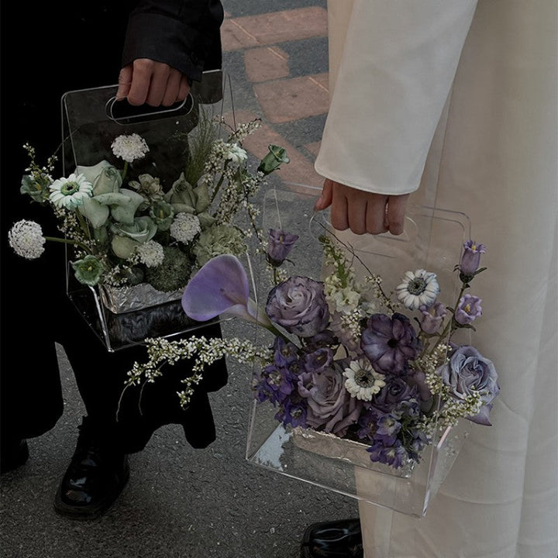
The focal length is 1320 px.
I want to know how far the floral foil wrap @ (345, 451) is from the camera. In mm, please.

1368

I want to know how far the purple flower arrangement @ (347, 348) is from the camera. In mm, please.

1312

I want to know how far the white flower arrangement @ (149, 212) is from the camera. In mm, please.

1408

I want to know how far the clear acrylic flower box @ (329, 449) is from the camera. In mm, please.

1380

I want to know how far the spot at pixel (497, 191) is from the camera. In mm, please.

1297

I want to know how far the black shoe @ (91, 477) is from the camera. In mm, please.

1826

